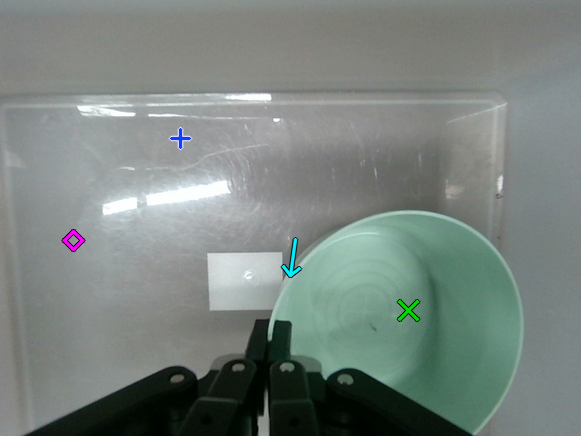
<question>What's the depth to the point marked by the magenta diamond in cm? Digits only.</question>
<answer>20.8</answer>
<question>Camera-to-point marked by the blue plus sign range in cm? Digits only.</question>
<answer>20.2</answer>
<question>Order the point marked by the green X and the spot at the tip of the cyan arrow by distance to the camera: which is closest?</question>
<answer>spot at the tip of the cyan arrow</answer>
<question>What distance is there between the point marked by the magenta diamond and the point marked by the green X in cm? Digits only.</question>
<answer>20.3</answer>
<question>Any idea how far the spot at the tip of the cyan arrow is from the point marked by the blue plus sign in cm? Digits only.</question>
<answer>10.4</answer>
